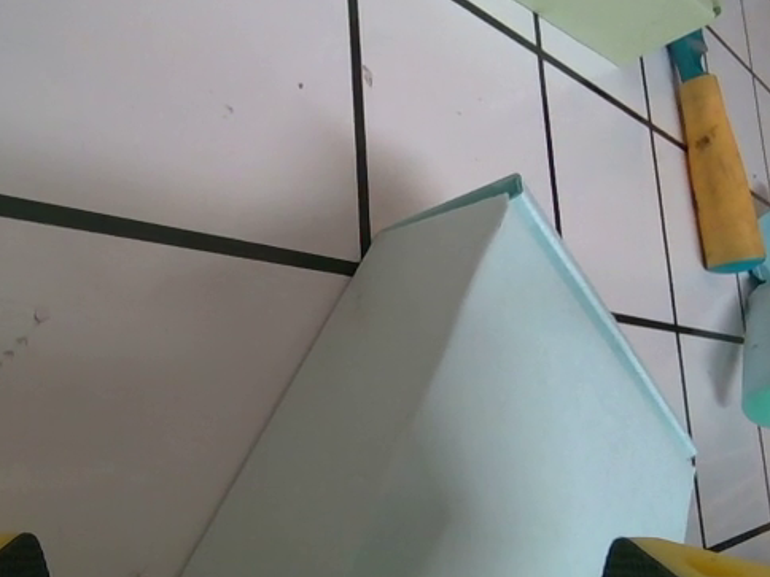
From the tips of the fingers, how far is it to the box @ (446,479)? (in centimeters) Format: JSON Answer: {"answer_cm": 2.6}
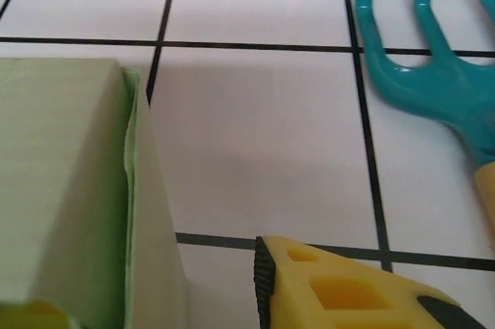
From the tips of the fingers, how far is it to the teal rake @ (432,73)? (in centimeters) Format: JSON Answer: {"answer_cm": 14.2}
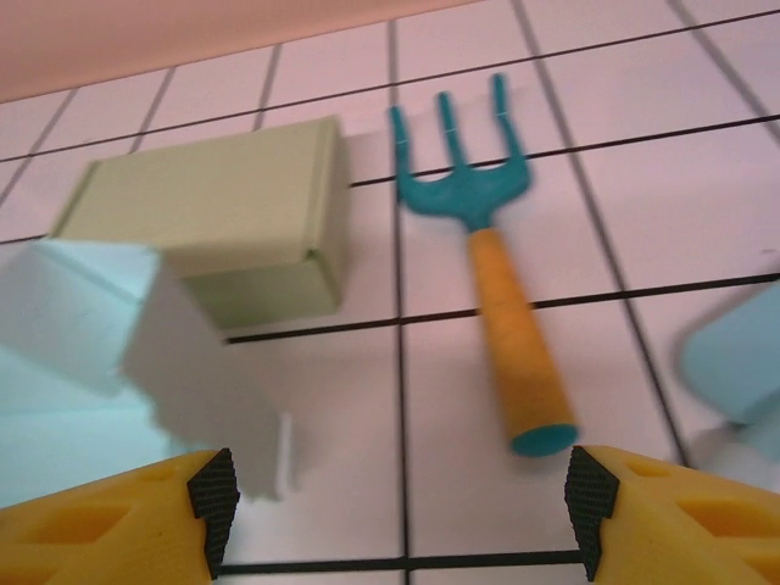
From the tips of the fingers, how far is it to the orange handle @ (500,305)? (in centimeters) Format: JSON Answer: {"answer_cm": 11.4}
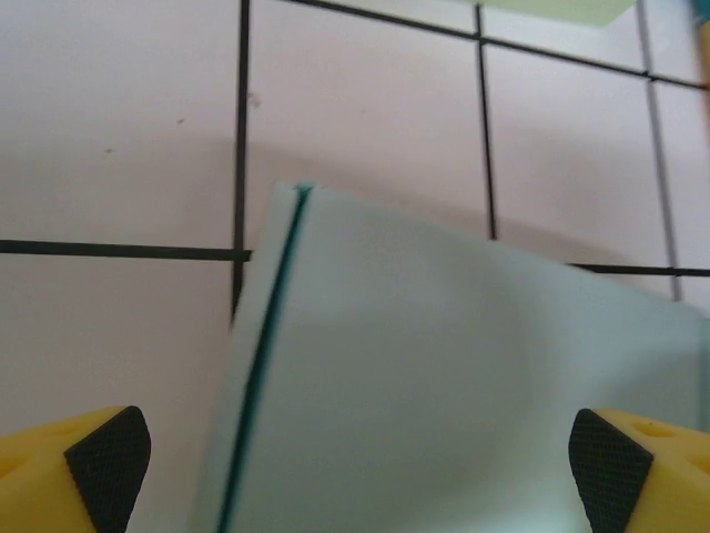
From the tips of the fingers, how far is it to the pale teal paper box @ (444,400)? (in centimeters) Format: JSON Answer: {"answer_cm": 3.5}
